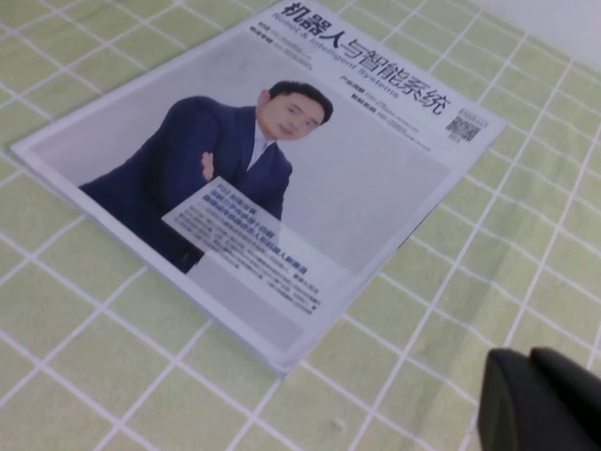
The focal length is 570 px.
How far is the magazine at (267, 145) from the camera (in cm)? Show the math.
Physical size ≈ 21.3 cm
Edge pixels: (167, 62), (394, 251)
Size in the image = √((394 - 167)² + (251 - 62)²) = 295 px
Distance from the camera = focal length × physical size / size in the image = 570 × 21.3 / 295 = 41.2 cm
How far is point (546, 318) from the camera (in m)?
0.360
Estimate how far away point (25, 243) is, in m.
0.309
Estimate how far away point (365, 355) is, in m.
0.317
